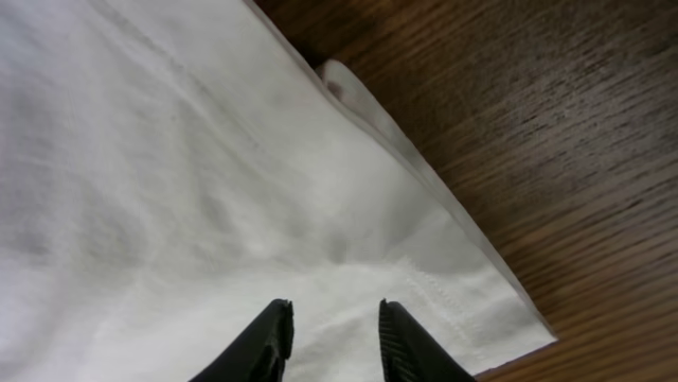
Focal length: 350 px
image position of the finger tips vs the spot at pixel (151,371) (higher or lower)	higher
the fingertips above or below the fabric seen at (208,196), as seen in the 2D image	below
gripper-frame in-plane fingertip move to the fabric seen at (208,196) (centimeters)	left 3.9 and up 2.5
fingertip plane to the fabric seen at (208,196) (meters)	0.023
